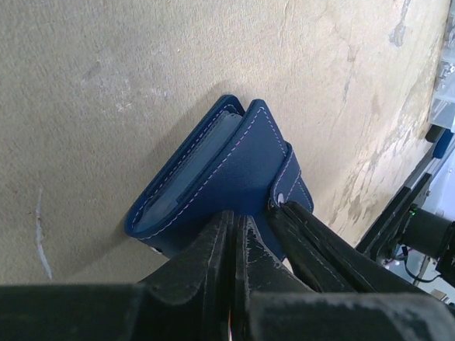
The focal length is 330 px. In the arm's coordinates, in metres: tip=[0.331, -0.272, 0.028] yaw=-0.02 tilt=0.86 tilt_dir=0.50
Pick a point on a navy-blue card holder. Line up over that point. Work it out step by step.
Navy-blue card holder: at (228, 170)
Going straight down, the gripper lands at: (201, 200)
Gap right in the picture ≈ 0.000 m
Gap up in the picture ≈ 0.024 m
Picture right, in the arm's axes = (cos(yaw), sin(yaw)) = (cos(-0.02), sin(-0.02)) = (1.000, -0.020)
Picture up, in the arm's axes = (-sin(yaw), cos(yaw)) = (0.020, 1.000)
Move = gap right × picture right + gap up × picture up = 0.000 × (1.000, -0.020) + 0.024 × (0.020, 1.000) = (0.000, 0.024) m
New position = tip + move = (0.331, -0.272) + (0.000, 0.024) = (0.331, -0.248) m
Distance to move = √(0.000² + 0.024²) = 0.024 m
Lined up already (within 0.02 m)? 0.024 ≥ 0.02, so no
